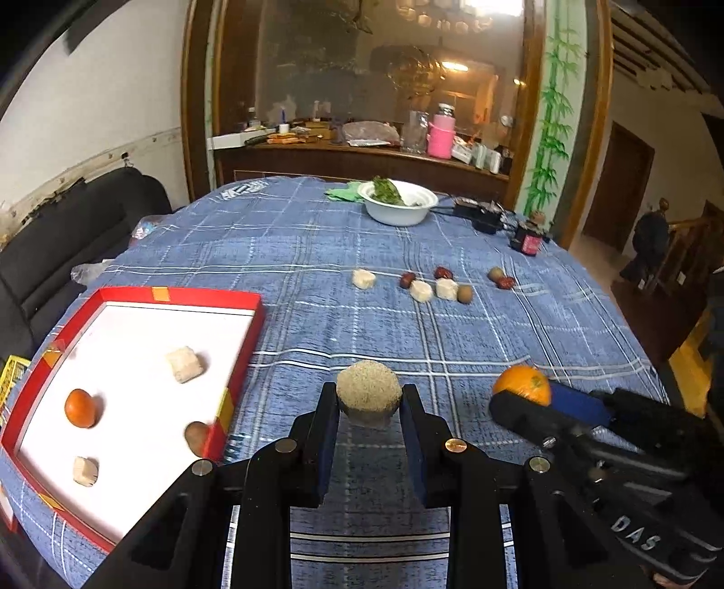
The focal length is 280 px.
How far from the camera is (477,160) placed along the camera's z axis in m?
0.704

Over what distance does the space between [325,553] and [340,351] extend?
0.168 m

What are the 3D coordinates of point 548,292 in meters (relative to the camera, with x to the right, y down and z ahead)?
(0.272, -0.044, 0.345)

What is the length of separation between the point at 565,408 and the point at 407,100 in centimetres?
106.1

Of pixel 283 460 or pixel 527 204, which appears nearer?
pixel 283 460

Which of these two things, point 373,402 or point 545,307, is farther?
point 545,307

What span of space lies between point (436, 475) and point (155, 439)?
204 millimetres

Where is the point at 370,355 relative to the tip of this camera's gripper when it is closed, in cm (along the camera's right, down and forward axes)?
(0.6, -0.4, 11.8)

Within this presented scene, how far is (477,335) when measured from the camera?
28.0 centimetres

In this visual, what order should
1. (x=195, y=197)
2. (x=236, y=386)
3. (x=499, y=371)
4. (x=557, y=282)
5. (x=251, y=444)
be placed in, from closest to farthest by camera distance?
1. (x=251, y=444)
2. (x=236, y=386)
3. (x=499, y=371)
4. (x=557, y=282)
5. (x=195, y=197)

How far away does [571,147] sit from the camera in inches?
24.81

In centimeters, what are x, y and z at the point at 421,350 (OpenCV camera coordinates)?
(5.4, 2.7, 25.9)

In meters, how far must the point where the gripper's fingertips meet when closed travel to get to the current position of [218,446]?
0.114

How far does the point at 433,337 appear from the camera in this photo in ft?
0.897

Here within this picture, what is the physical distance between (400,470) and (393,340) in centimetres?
12.7

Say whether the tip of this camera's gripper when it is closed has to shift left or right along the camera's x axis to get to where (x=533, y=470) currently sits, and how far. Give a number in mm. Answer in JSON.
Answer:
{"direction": "right", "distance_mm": 49}

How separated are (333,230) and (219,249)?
185 millimetres

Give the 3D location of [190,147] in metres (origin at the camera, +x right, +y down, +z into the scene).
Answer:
(-0.863, -0.866, 0.985)

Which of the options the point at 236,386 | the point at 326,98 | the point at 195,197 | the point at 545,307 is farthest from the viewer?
the point at 195,197

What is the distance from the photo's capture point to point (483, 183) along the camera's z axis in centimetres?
74.0

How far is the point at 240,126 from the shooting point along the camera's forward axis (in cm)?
94.4

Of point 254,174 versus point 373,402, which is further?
point 254,174

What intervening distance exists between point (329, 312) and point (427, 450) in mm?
222

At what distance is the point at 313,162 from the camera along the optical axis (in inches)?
32.76

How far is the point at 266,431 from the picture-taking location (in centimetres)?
18.3

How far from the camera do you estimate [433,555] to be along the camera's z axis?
0.407ft

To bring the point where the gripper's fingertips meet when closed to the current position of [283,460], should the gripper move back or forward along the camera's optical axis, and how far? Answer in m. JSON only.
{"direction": "back", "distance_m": 0.059}
